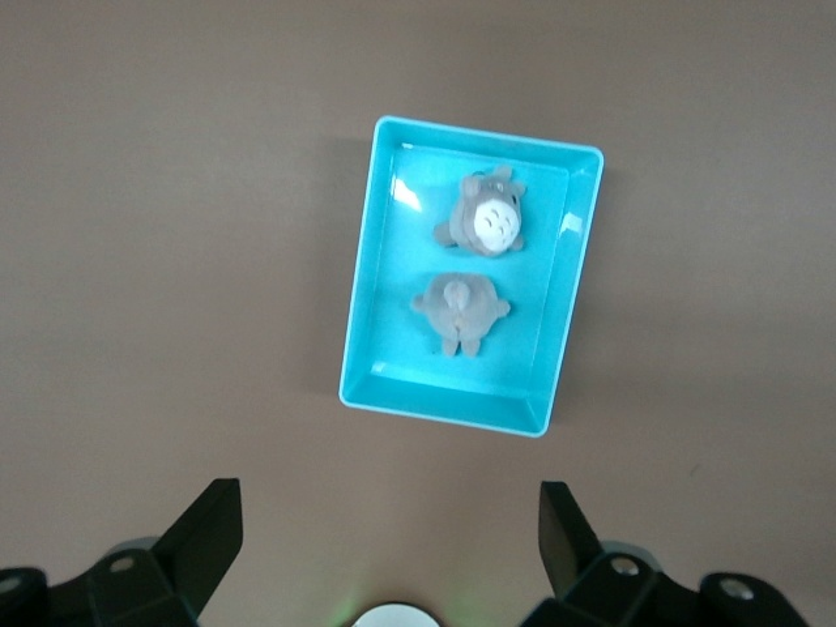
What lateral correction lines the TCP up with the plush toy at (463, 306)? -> 0.056 m to the right, approximately.
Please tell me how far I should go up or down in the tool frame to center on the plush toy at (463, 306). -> Offset is 0.040 m up.
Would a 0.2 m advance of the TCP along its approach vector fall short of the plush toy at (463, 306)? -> Yes
